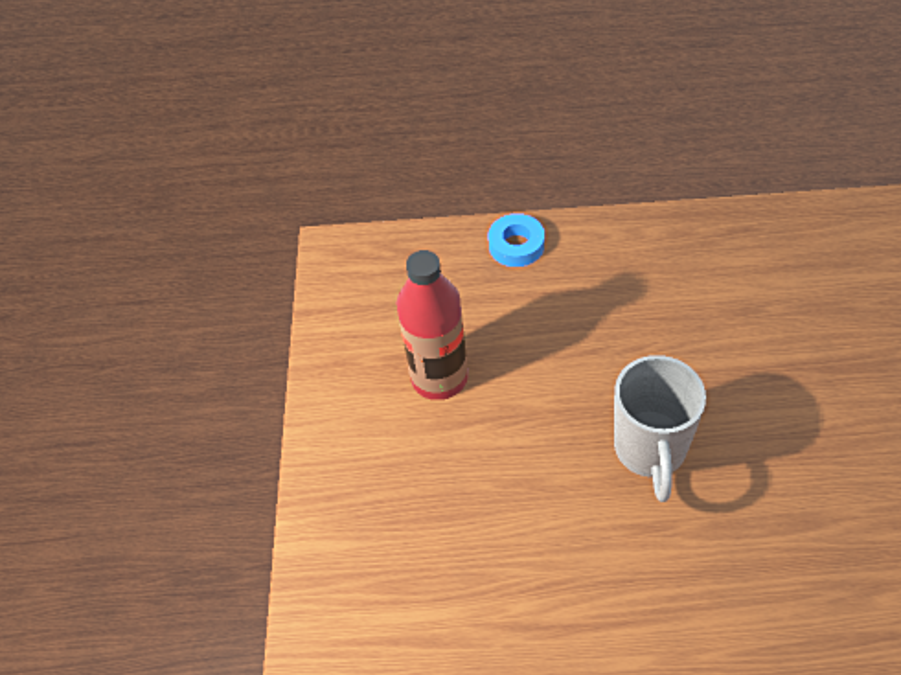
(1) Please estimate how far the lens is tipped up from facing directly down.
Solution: 35°
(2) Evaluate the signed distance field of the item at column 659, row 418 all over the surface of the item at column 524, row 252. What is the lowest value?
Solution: 8.7 in
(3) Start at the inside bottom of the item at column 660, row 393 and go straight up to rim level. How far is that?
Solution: 3.4 in
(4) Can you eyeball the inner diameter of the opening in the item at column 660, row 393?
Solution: 2.9 in
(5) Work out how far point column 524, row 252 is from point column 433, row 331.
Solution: 8.7 in
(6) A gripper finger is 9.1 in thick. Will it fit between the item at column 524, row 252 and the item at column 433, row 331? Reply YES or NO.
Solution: NO
